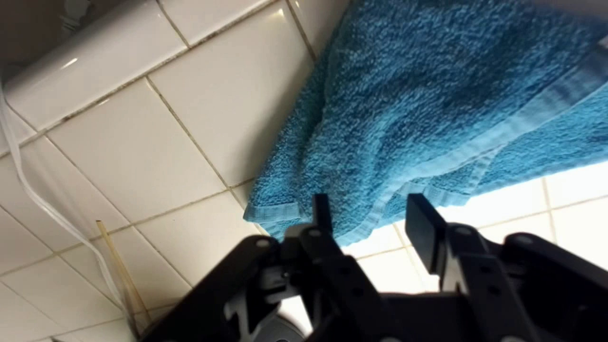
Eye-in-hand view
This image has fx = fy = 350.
**Tell me the distance between the camera and the point at (44, 249). Give it in centimeters.**
37.0 centimetres

**What's the spatial distance between the point at (570, 153) and the point at (289, 182) in centimeters?**
18.5 centimetres

**How far does the camera sit from the point at (289, 182) in centimeters?**
25.3 centimetres

**what depth is the point at (570, 153) at
Give it in centimeters.**
22.4 centimetres

**Please estimate how far the point at (480, 253) lies from the point at (169, 222). Give it in centimeters.**
27.9 centimetres

**Which is nearer to the camera, would you say: the point at (134, 87) or the point at (480, 253)?**
The point at (480, 253)

**Depth check: is the point at (169, 222) in front of the point at (511, 52) from the camera's point of view?**
No

